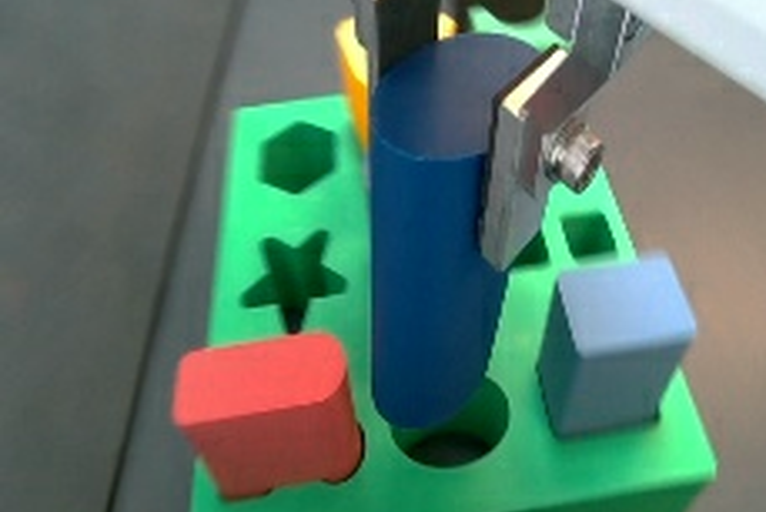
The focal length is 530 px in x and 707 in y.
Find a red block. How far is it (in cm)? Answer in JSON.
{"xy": [269, 413], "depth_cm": 19.1}
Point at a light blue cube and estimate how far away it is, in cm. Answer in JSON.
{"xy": [623, 349], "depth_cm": 20.0}
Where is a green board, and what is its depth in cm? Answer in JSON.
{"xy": [670, 473], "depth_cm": 22.7}
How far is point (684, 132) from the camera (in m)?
0.412
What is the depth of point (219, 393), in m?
0.194
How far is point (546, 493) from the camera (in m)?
0.225
